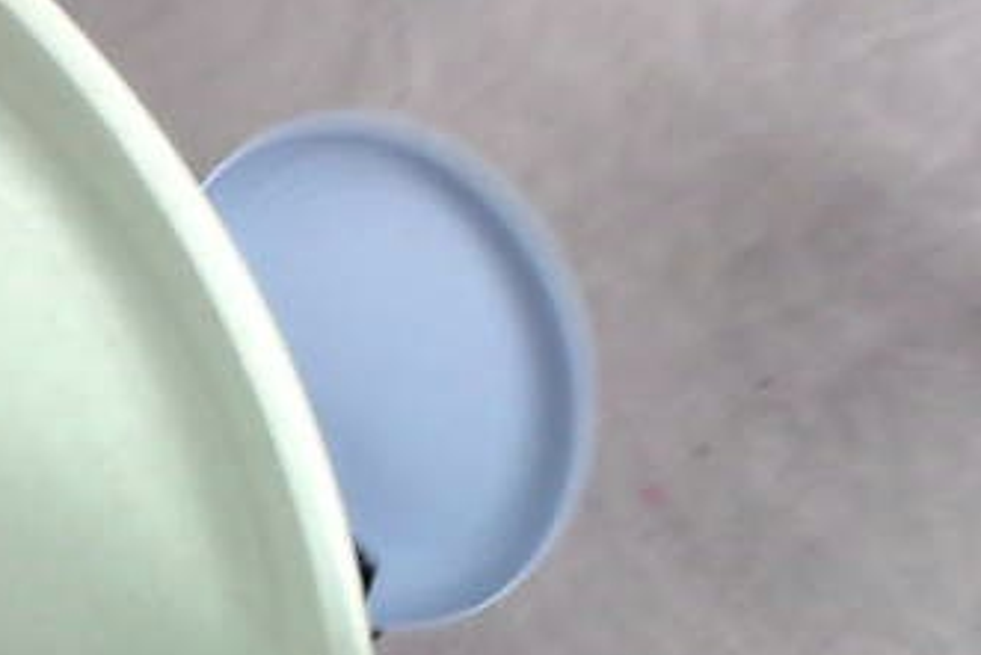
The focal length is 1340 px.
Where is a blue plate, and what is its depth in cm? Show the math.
Location: (416, 286)
Opposite edges: (344, 114), (522, 576)
Apparent span = √((522 − 344)² + (576 − 114)²) = 495 px
True span ≈ 18.3 cm
Distance = focal length × true span / apparent span = 1340 × 18.3 / 495 = 49.5 cm
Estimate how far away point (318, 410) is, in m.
0.55
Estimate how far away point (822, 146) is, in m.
0.74
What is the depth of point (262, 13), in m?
0.75
